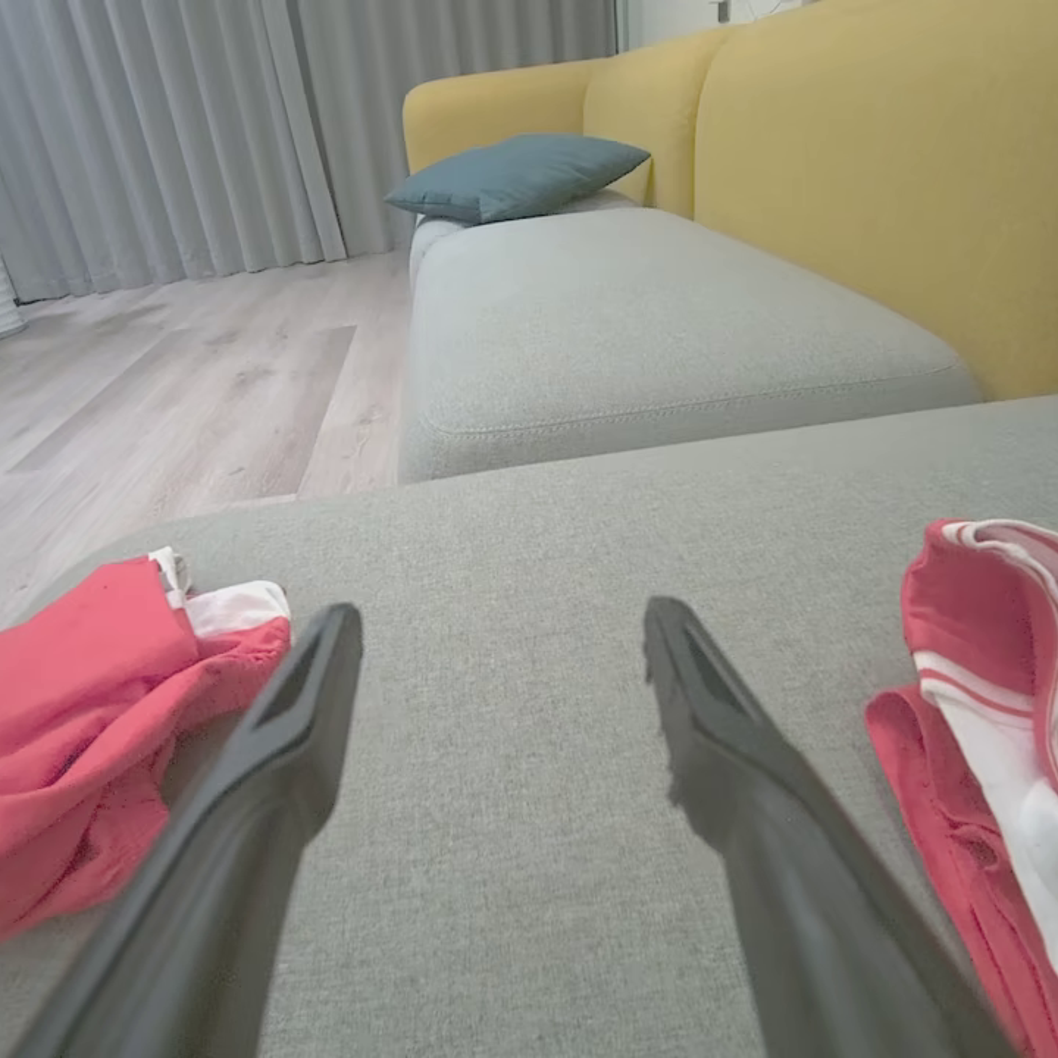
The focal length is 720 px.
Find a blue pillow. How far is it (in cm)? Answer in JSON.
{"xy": [503, 181], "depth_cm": 158.0}
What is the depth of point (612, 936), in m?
0.211
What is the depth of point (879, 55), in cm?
83.0
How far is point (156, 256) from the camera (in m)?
3.521
